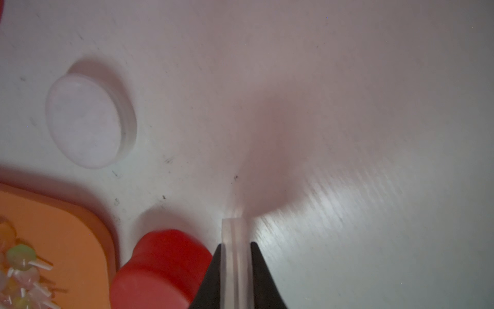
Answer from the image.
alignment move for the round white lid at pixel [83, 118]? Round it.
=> Left: 10 centimeters and up: 6 centimeters.
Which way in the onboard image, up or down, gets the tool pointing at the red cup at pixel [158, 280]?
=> Down.
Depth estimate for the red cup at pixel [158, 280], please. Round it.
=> Approximately 11 centimeters.
